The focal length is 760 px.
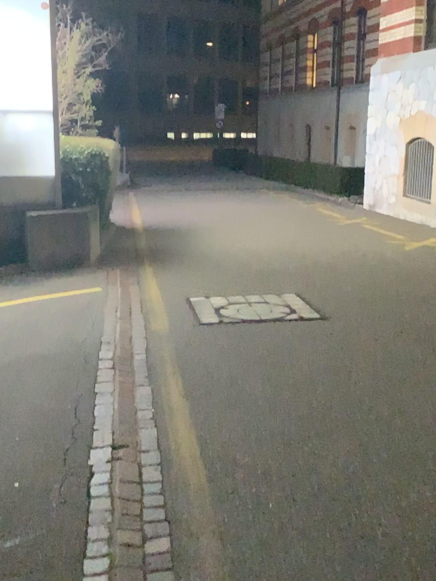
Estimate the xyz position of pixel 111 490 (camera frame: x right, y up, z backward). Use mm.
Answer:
(-456, -865, -3370)

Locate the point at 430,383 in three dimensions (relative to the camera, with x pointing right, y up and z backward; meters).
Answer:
(1.31, -0.57, -4.64)

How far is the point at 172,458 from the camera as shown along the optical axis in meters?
3.70

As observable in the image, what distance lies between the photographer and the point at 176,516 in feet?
10.4

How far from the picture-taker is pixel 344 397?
14.6 ft

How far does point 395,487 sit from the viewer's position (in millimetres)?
3357

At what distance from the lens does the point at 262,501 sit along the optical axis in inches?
129

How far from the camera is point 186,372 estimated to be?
492 cm

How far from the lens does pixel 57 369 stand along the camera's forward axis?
199 inches

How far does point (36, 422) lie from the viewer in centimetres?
417

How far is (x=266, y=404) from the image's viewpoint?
14.4 ft
